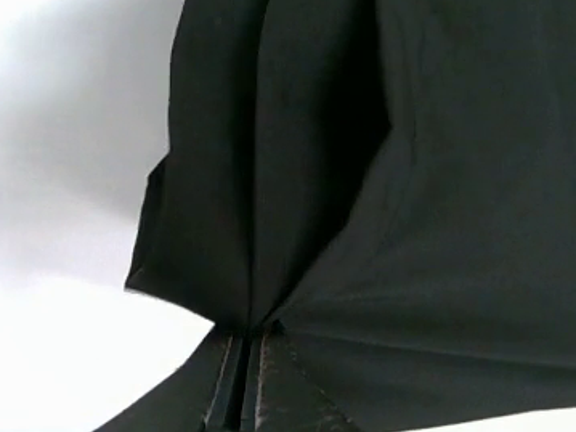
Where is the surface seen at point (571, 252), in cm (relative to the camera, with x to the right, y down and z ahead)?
(11.0, 1.5, 24.6)

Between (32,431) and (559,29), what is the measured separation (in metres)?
0.262

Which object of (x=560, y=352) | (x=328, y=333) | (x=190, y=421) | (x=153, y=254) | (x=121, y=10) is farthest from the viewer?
(x=560, y=352)

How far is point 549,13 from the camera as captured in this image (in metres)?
0.212

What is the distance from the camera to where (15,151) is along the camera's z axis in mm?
204

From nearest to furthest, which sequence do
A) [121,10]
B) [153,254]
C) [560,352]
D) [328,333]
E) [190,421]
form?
[190,421]
[153,254]
[121,10]
[328,333]
[560,352]

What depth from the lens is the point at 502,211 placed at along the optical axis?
0.229 metres

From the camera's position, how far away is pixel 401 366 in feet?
0.797

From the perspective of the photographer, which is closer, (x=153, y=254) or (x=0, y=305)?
(x=153, y=254)

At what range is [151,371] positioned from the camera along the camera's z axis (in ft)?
0.888

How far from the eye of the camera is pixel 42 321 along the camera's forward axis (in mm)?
241

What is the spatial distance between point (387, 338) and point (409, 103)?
8.6 cm

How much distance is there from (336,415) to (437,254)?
0.144 metres

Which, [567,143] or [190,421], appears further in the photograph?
[567,143]

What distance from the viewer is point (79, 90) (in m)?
0.200

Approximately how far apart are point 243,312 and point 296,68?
7.2cm

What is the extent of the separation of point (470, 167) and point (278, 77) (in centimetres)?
7.8

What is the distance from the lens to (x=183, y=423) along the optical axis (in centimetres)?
8.2

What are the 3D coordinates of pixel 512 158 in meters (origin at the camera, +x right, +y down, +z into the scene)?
(0.079, -0.020, 0.225)

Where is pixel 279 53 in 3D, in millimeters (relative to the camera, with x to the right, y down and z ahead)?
(-2, -46, 184)

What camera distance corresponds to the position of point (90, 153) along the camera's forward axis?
212mm

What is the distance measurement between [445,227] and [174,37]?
110 mm

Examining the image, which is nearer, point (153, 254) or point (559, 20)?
point (153, 254)
